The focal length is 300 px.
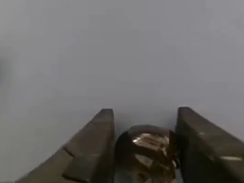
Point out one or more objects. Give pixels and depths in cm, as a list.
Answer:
- tiny dark grey skull (147, 161): 9.9 cm

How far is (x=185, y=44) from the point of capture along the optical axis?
0.118m

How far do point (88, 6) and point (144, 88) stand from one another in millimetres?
41

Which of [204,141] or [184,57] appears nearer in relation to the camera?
[204,141]

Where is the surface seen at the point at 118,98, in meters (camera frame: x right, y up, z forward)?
(-0.001, -0.003, 0.113)

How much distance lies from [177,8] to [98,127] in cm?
6.2

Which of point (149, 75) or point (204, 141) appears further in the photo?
point (149, 75)

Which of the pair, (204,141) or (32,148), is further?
(32,148)

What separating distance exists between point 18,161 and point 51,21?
55 mm

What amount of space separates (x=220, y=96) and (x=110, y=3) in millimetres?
57

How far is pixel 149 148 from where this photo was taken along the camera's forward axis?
0.099 metres

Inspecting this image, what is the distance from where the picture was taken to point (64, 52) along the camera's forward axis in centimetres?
11.7

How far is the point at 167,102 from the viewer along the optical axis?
0.113 m

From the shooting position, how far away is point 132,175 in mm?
102

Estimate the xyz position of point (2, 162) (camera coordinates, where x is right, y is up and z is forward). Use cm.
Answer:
(-4.3, -2.5, 10.8)

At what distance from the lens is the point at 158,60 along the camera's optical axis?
117mm

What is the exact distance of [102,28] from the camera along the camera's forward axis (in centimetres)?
12.0

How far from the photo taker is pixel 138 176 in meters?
0.102
